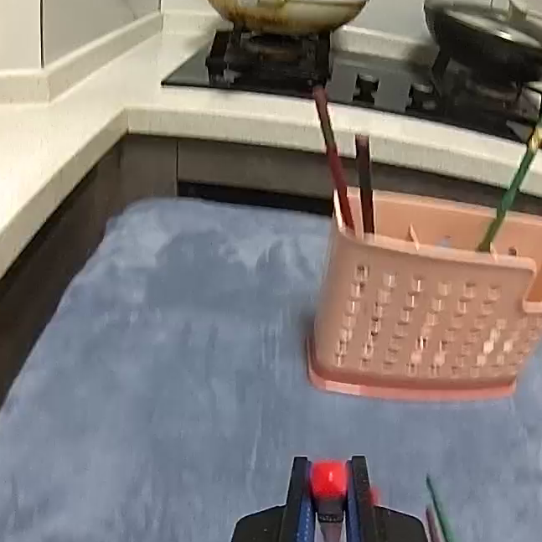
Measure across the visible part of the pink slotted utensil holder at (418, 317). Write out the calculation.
Real size: about 16.0 cm
Edges: (424, 399), (456, 203)
Apparent size = sqrt((456 - 424)^2 + (399 - 203)^2) = 199 px
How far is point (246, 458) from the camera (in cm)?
35.4
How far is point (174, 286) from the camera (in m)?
0.47
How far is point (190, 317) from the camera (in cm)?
44.4
